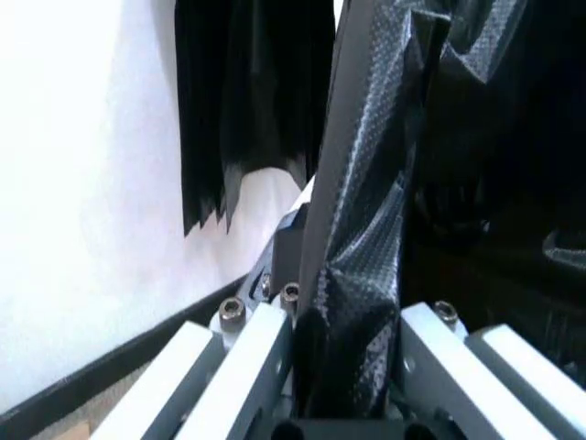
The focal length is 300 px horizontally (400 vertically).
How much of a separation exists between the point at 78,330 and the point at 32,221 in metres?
0.147

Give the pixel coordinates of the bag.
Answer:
[494, 137]

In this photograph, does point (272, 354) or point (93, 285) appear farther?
point (93, 285)

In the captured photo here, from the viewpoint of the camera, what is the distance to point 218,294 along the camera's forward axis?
0.577 metres

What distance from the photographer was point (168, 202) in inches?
18.16

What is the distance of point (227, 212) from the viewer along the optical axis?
42.7 cm

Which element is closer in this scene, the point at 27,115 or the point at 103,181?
the point at 27,115

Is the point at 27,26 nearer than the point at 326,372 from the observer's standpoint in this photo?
No

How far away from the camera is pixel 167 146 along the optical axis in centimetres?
43.1

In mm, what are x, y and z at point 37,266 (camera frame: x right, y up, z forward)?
(-333, -43, 386)

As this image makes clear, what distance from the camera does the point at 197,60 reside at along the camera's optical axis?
1.020ft

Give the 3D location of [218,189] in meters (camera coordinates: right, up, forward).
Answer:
(-0.097, 0.034, 0.401)

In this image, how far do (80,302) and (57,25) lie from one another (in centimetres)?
27.9

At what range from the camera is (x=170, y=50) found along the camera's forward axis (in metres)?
0.393

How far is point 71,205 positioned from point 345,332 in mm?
432

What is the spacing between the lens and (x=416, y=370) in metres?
0.078

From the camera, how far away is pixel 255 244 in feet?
1.957

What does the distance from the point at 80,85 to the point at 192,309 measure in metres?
0.327
